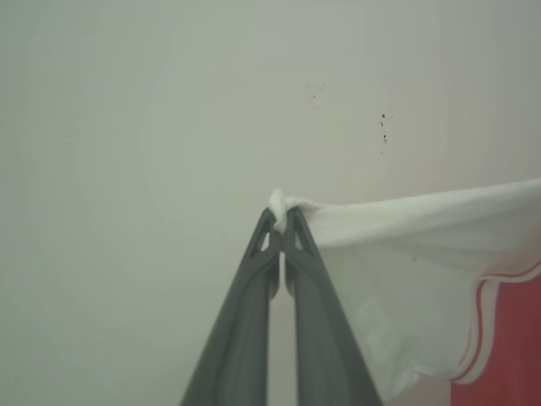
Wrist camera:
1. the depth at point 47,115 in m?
Relative to the camera, point 47,115 sits at a depth of 0.338 m.
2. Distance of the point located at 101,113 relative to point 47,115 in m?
Between point 47,115 and the point located at 101,113, the distance is 0.066 m.
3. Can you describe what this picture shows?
My gripper is holding a white cloth with red stripes along its edge in front of a plain pale surface, with a patch of red at the lower right.
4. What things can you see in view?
I can see my dark gripper jaws, a white cloth with red edging, a pale surface with small dark specks, and a red area in the lower right corner.
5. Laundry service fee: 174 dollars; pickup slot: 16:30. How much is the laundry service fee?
The laundry service fee is 174 dollars.
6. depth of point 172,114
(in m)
The z-distance from the camera to point 172,114 is 0.334 m.
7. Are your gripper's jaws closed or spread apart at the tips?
The jaws are closed at the tips, pinching a bit of white fabric.
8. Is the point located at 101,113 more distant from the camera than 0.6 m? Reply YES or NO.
NO
